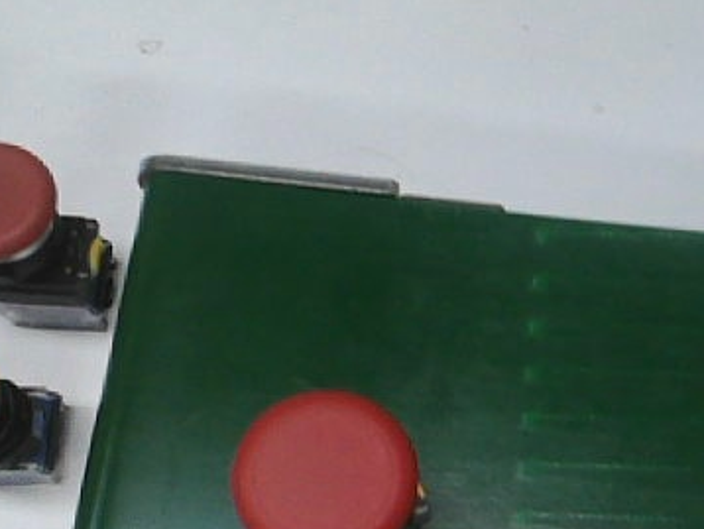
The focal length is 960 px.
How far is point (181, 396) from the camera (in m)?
0.28
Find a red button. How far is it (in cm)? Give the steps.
Pixel: (325, 472)
Endpoints: (245, 520), (408, 439)
Size in the image = √((408 − 245)² + (520 − 439)²) = 182 px
Real size ≈ 4.1 cm
Distance from the camera = focal length × real size ÷ size in the image = 960 × 4.1 ÷ 182 = 21.6 cm
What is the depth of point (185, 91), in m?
0.38
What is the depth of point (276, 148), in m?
0.38
